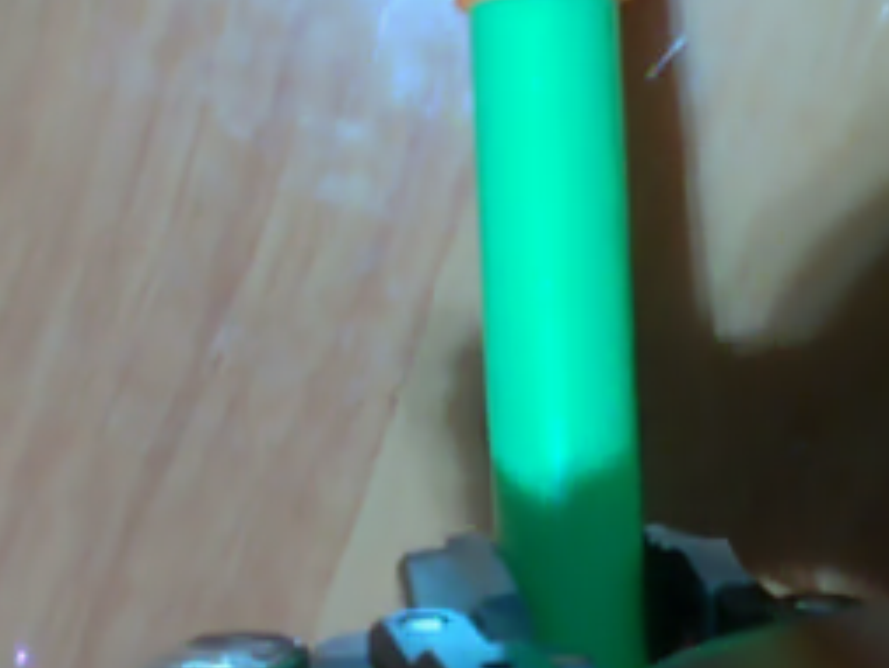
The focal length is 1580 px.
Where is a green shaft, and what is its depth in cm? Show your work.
Pixel: (551, 57)
Endpoints: (484, 343), (631, 336)
Size in pixels = √((631 - 484)² + (343 - 336)²) = 147 px
Actual size ≈ 1.7 cm
Distance = focal length × actual size / size in pixels = 1580 × 1.7 / 147 = 18.3 cm
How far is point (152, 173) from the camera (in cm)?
26.7
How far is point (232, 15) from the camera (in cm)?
25.8
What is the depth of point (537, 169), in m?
0.183
